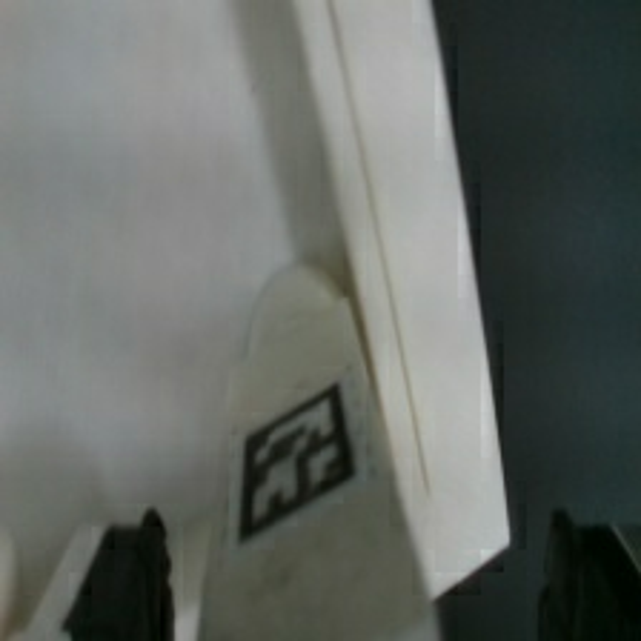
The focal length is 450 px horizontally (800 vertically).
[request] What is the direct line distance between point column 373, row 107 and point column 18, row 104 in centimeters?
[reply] 9.4
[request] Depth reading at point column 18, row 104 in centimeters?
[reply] 12.0
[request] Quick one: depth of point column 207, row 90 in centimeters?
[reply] 12.4
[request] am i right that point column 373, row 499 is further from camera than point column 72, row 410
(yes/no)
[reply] no
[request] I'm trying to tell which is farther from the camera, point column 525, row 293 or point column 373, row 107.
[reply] point column 525, row 293
